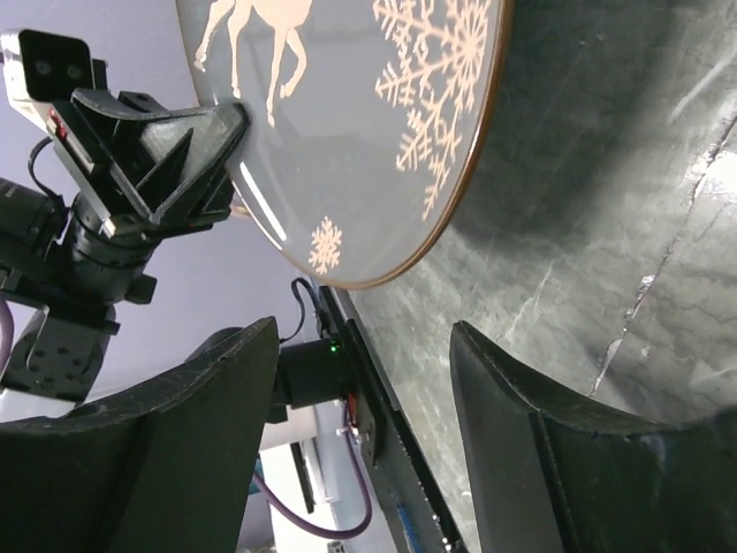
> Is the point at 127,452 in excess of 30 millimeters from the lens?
Yes
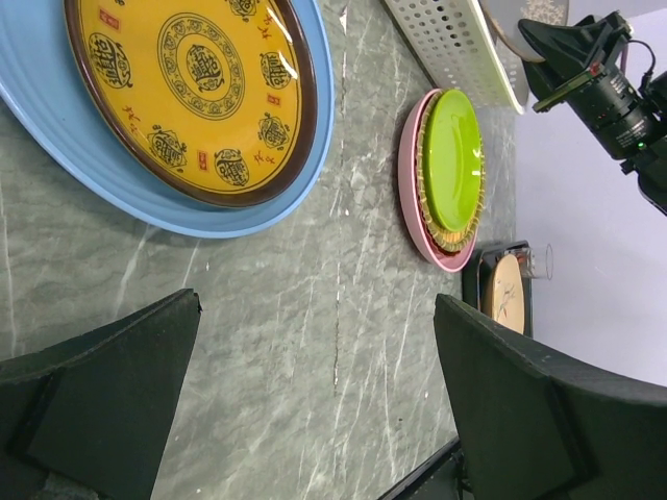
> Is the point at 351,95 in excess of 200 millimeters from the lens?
Yes
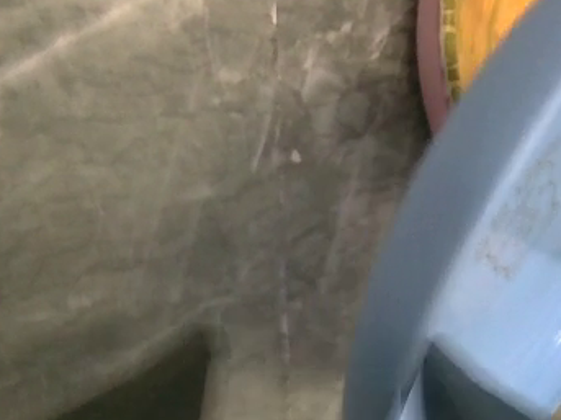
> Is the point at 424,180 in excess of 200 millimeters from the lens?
No
